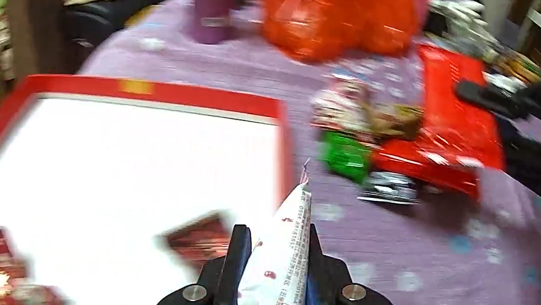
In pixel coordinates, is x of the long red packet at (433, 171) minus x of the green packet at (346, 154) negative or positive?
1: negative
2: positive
2: positive
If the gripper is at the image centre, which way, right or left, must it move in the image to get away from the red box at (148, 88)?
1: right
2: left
1: right
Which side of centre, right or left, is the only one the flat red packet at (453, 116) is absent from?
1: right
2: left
2: left
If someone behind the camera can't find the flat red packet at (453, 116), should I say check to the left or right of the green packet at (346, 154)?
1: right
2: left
1: right
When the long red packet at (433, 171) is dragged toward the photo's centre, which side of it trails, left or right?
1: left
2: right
2: right
